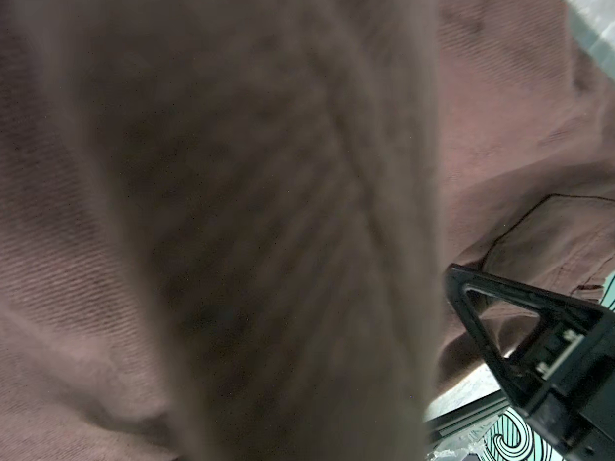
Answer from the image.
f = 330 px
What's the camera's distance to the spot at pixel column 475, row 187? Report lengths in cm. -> 18.1cm.
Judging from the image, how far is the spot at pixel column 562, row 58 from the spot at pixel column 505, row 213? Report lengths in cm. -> 10.2cm.
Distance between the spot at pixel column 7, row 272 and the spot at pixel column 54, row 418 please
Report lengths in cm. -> 7.5cm.
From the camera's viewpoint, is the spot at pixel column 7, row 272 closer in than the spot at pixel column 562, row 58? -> Yep.
